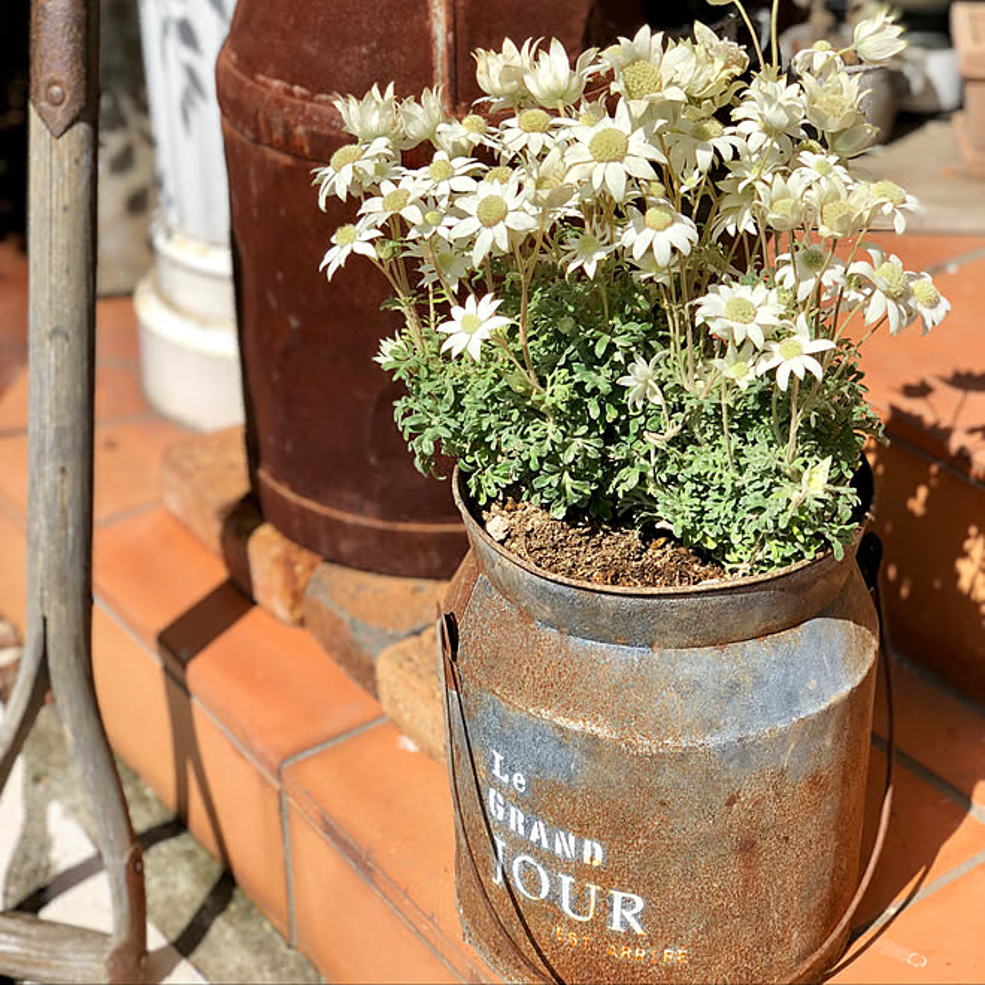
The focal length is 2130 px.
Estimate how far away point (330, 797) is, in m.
1.27
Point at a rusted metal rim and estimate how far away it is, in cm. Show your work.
Position in the image: (661, 603)
Opposite edges: (479, 567), (823, 606)
Apparent size = sqrt((823 - 479)^2 + (606 - 567)^2) = 346 px
True size ≈ 16.1 cm
Distance = focal length * true size / apparent size = 2130 * 16.1 / 346 = 99.1 cm
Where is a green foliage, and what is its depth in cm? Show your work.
Position in the image: (638, 441)
Opposite edges: (382, 360), (848, 485)
Apparent size = sqrt((848 - 382)^2 + (485 - 360)^2) = 482 px
True size ≈ 22.5 cm
Distance = focal length * true size / apparent size = 2130 * 22.5 / 482 = 99.4 cm
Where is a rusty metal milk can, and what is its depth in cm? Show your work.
Position in the image: (655, 767)
Opposite edges: (458, 808), (870, 723)
Apparent size = sqrt((870 - 458)^2 + (808 - 723)^2) = 421 px
True size ≈ 20.4 cm
Distance = focal length * true size / apparent size = 2130 * 20.4 / 421 = 103.2 cm
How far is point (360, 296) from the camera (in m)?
1.25
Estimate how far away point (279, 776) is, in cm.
130.3
